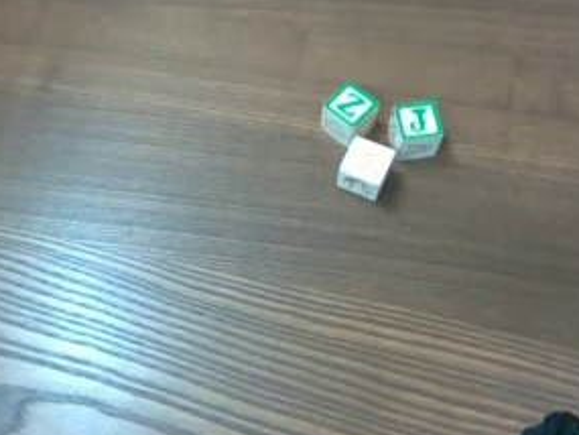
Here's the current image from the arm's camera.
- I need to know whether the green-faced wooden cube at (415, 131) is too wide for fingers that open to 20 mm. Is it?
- yes
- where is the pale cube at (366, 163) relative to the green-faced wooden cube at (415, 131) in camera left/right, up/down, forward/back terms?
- left: 36 mm, then down: 23 mm, then back: 6 mm
